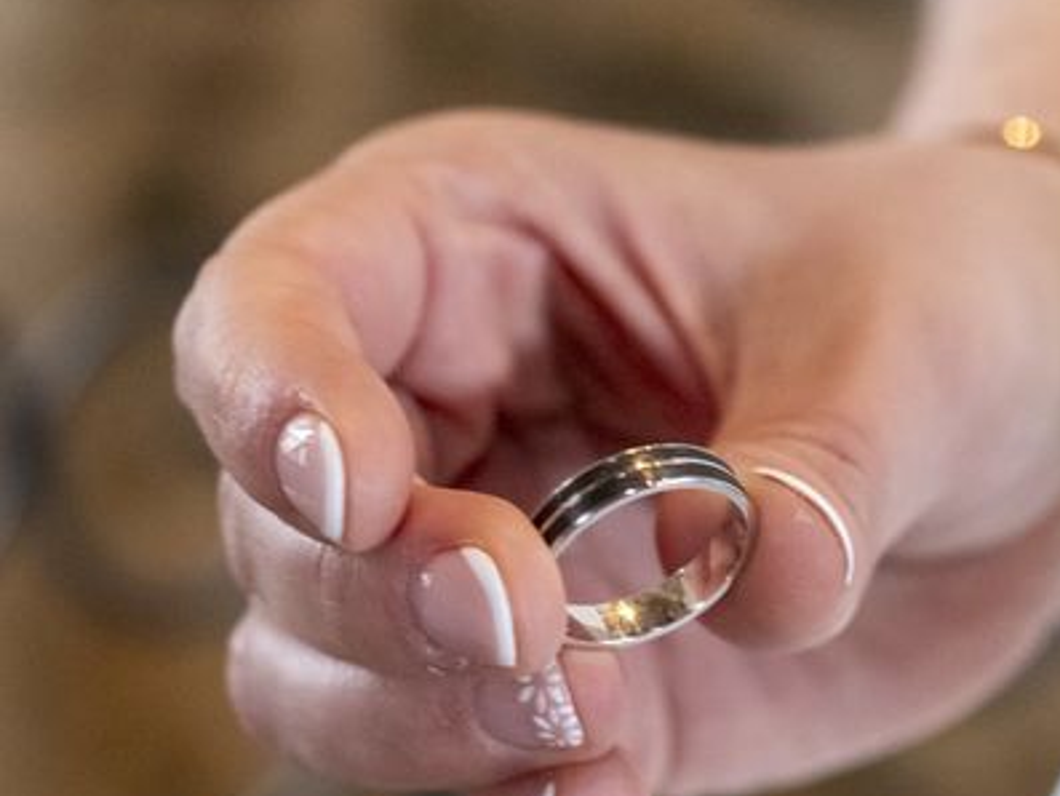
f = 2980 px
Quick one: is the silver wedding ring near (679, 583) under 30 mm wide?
yes
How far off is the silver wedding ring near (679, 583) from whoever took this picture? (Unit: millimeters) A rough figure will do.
276 mm
